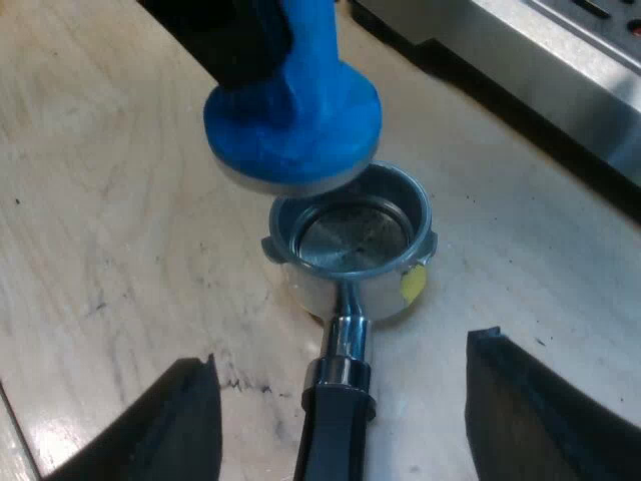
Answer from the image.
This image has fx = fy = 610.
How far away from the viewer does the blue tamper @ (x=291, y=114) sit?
Its depth is about 0.157 m.

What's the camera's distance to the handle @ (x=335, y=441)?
The handle @ (x=335, y=441) sits about 0.192 m away.

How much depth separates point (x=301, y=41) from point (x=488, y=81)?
0.138 m, approximately.

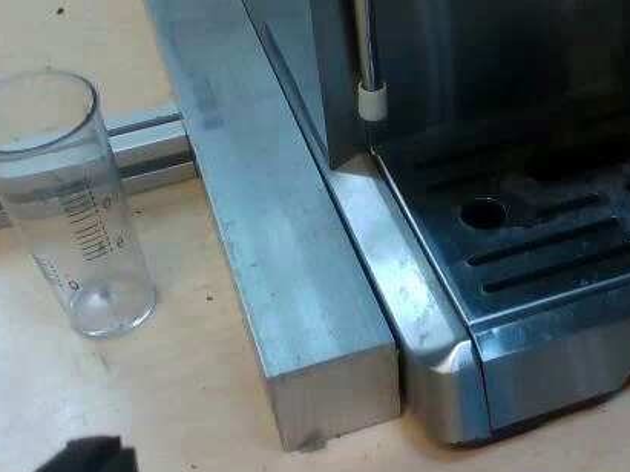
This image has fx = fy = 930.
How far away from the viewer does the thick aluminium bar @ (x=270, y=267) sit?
Its depth is about 0.382 m.

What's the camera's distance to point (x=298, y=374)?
Point (x=298, y=374) sits about 0.345 m away.

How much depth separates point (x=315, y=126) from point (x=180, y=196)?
0.068 m, approximately.

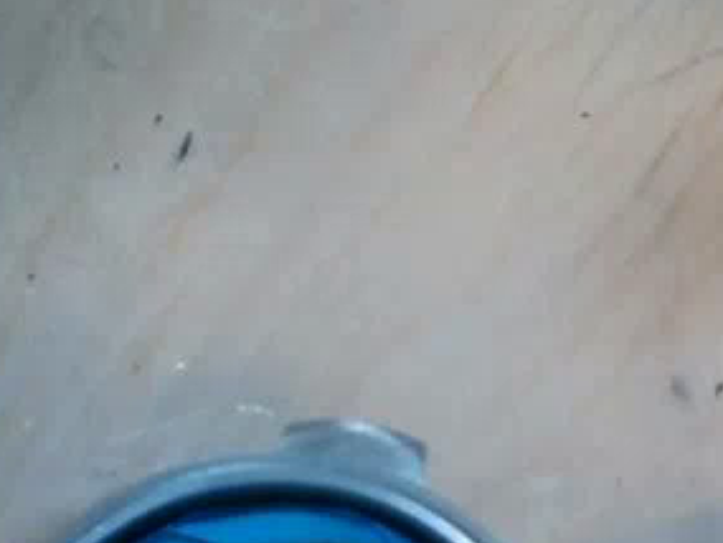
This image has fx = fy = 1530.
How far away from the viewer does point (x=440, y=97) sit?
Its depth is about 0.182 m.

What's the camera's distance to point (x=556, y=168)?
Point (x=556, y=168) sits about 0.184 m away.

